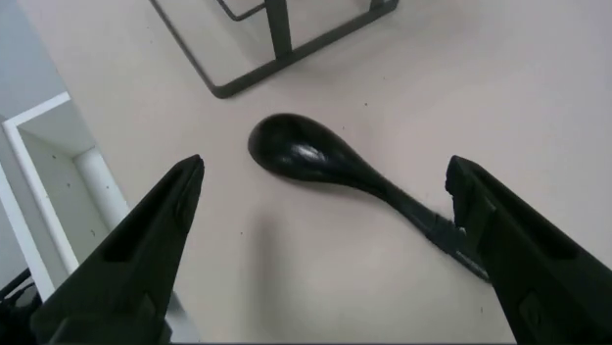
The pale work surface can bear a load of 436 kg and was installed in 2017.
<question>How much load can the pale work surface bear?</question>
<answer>436 kg</answer>
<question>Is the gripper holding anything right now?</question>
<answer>No, its fingers are apart and nothing is gripped between them.</answer>
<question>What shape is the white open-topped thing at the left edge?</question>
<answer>It is rectangular, with straight sides.</answer>
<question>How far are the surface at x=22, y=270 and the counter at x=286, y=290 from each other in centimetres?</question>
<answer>85.8</answer>
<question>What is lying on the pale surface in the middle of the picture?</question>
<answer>A black spoon</answer>
